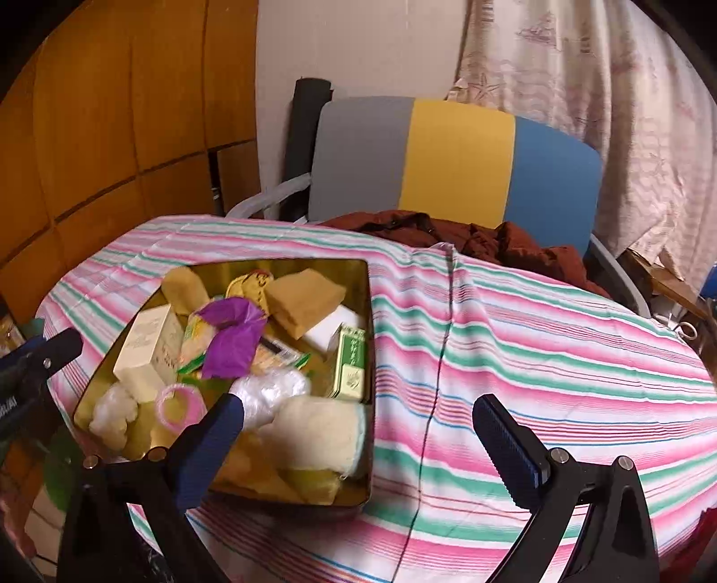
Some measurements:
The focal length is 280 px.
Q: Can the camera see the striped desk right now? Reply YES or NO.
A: YES
